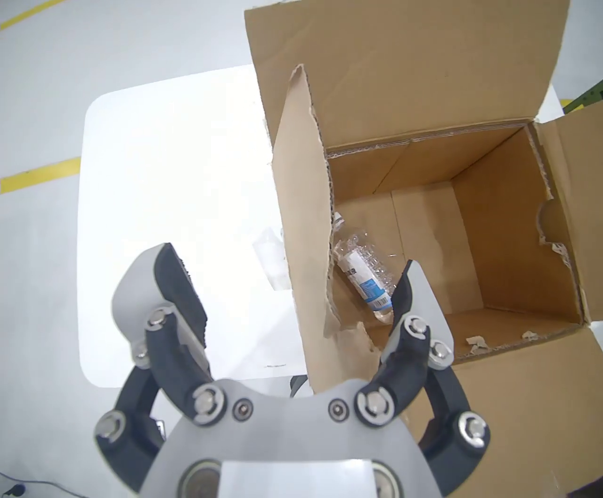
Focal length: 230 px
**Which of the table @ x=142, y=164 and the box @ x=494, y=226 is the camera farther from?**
The table is deeper.

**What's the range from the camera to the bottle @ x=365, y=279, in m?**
About 0.321 m.

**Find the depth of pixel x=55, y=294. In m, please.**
That's 1.036 m.

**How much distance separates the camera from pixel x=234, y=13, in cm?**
About 119.1 cm from the camera.

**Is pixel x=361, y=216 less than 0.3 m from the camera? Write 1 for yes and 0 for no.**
0

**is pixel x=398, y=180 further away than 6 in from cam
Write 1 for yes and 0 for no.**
1

